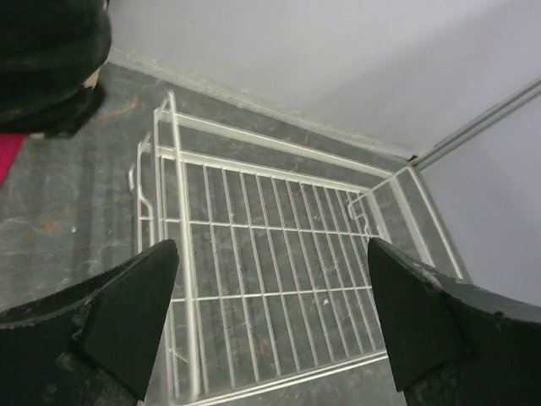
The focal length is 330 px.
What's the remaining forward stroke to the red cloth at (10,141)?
17.4 cm.
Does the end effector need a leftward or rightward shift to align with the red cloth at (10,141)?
Left.
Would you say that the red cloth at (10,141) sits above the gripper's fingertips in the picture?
Yes.
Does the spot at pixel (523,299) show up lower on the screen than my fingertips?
Yes.
